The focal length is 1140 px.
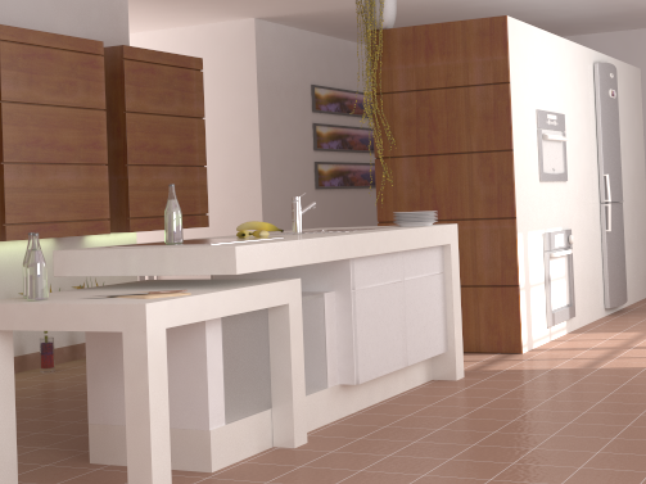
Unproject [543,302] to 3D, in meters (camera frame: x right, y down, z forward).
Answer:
(1.38, 0.38, 7.11)

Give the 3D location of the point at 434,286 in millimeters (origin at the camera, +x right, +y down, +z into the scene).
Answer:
(562, 224, 5722)

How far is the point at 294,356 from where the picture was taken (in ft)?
14.6

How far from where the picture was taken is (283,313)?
443 centimetres

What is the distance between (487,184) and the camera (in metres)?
6.74

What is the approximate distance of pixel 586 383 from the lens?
558 centimetres

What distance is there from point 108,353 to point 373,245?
4.27 feet

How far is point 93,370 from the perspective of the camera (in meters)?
4.34

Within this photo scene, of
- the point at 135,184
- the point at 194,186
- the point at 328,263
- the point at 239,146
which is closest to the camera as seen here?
the point at 328,263

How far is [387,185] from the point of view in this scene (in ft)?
23.1

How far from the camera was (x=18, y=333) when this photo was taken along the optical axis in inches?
274

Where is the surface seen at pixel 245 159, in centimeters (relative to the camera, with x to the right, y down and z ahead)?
(-64, -69, 952)

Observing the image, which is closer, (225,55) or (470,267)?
(470,267)

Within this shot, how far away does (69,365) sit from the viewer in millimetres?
7165

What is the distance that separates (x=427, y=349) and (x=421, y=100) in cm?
190

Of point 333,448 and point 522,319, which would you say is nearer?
point 333,448

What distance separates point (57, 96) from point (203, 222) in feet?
5.50

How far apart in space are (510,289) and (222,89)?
150 inches

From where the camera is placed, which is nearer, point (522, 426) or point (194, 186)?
point (522, 426)

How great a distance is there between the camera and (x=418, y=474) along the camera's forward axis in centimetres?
392

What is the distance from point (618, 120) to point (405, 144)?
8.57 feet

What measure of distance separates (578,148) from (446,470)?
447 cm

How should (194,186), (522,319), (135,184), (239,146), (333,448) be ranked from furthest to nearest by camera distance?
(239,146) → (194,186) → (135,184) → (522,319) → (333,448)
